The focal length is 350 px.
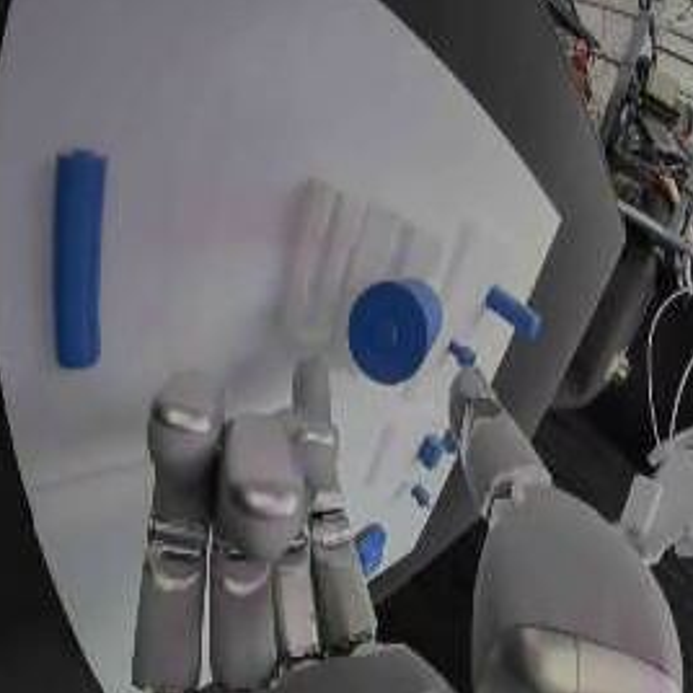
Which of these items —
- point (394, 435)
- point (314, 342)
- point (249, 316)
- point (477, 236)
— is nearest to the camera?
point (249, 316)

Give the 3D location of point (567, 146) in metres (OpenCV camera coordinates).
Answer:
(0.184, -0.151, 0.255)

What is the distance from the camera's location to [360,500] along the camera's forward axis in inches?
10.77

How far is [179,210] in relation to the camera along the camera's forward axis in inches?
4.41

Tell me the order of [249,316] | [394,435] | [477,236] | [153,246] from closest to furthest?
[153,246]
[249,316]
[477,236]
[394,435]

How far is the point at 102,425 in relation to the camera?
0.388ft

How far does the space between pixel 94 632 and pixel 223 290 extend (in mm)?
167

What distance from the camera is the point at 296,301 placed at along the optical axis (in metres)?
0.157

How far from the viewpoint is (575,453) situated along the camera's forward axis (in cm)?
180.9

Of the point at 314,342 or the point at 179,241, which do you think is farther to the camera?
the point at 314,342

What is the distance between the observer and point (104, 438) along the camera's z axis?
4.74 inches

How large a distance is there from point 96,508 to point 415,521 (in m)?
0.349

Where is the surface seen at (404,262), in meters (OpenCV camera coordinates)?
(0.031, -0.037, 0.188)

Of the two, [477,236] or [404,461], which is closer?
[477,236]

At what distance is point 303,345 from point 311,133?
7.8 cm

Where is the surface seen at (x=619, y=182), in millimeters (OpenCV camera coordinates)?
(1006, -570, 1054)

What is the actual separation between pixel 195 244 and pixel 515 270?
252mm

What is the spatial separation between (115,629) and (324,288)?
19.2 centimetres

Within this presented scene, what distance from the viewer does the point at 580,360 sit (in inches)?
45.42

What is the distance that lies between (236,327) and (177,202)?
0.159 feet

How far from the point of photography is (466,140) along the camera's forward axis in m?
0.180

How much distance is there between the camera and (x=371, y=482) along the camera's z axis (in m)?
0.271

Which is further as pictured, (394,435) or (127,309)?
(394,435)
